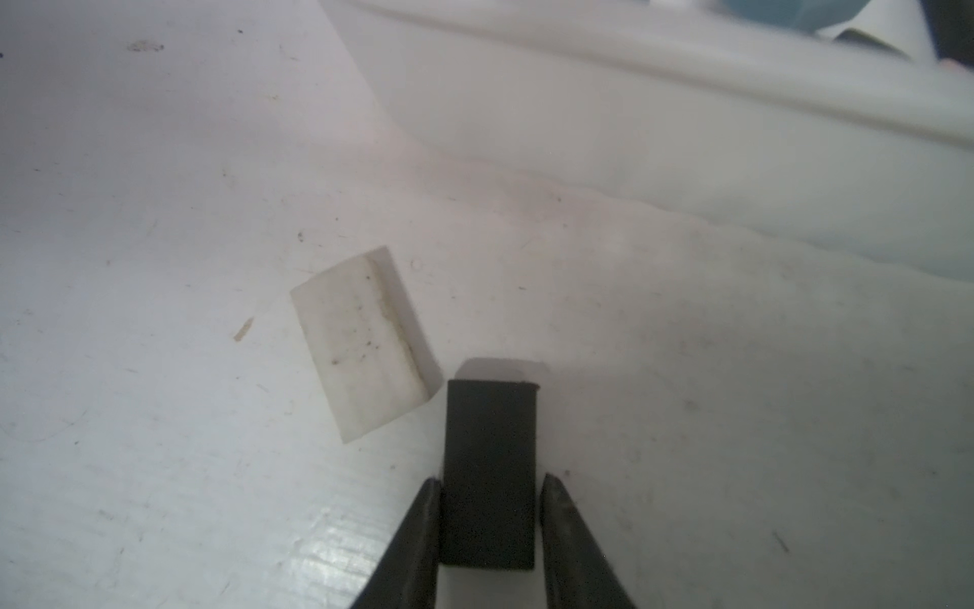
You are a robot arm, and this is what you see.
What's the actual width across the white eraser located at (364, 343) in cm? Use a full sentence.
The width across the white eraser located at (364, 343) works out to 2.6 cm.
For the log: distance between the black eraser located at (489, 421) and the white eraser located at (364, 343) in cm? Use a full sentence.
A string stretched from the black eraser located at (489, 421) to the white eraser located at (364, 343) would measure 4.0 cm.
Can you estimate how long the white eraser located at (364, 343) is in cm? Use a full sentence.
In the real world, the longest dimension of the white eraser located at (364, 343) is about 4.4 cm.
